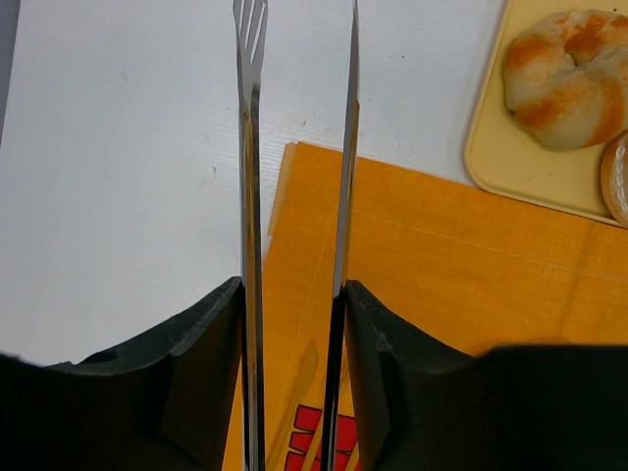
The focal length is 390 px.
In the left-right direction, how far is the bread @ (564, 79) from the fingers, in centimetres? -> 19.5 centimetres to the right.
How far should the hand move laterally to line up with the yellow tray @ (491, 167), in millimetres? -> 162 millimetres to the right.
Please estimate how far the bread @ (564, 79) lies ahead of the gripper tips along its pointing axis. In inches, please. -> Roughly 7.6 inches.
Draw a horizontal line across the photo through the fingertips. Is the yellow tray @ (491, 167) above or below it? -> Above.
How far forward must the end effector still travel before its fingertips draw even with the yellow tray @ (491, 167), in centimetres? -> Roughly 18.0 centimetres.
